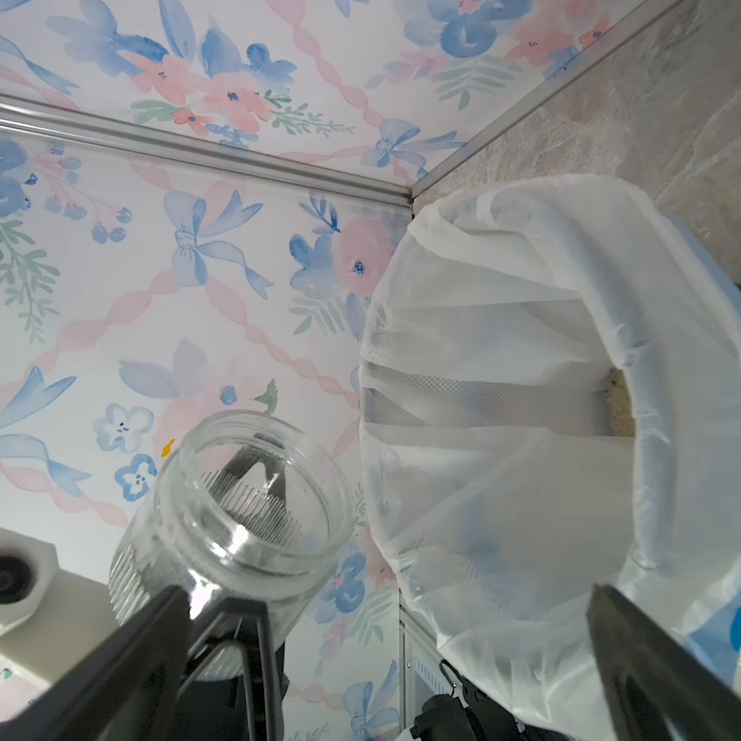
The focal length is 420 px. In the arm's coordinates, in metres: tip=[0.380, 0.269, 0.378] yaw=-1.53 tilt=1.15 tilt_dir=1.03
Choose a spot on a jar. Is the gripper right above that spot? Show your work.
Jar: pixel (255, 477)
Where the gripper would land: (642, 544)
Offset right in the image ≈ -0.095 m
Offset up in the image ≈ 0.014 m
Image right, in the arm's axes = (cos(yaw), sin(yaw)) = (cos(-1.53), sin(-1.53)) = (0.041, -0.999)
Image up, in the arm's axes = (-sin(yaw), cos(yaw)) = (0.999, 0.041)
Move = offset right × image right + offset up × image up = -0.095 × (0.041, -0.999) + 0.014 × (0.999, 0.041) = (0.010, 0.095) m
Goal = tip + move = (0.380, 0.269) + (0.010, 0.095) = (0.390, 0.364) m
Distance to move = √(0.010² + 0.095²) = 0.096 m
Lined up (within 0.02 m)? 0.096 ≥ 0.02, so no
